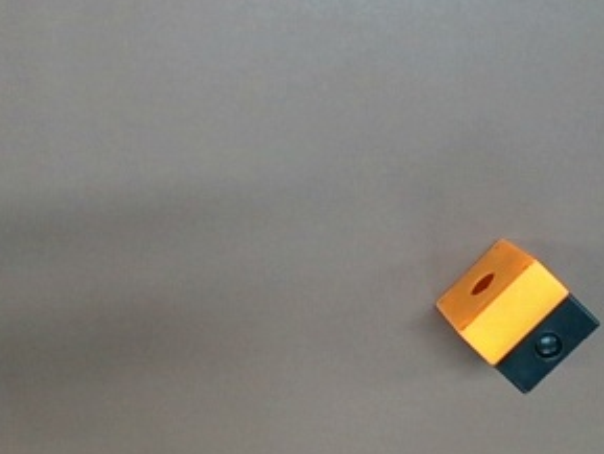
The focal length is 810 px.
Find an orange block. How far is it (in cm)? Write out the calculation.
Position in the image: (504, 293)
Endpoints: (462, 337), (538, 262)
Span in the image = √((538 − 462)² + (337 − 262)²) = 107 px
Actual span ≈ 7.1 cm
Distance from the camera = focal length × actual span / span in the image = 810 × 7.1 / 107 = 53.7 cm
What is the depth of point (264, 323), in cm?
62.6
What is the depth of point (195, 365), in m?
0.633
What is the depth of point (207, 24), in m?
0.591
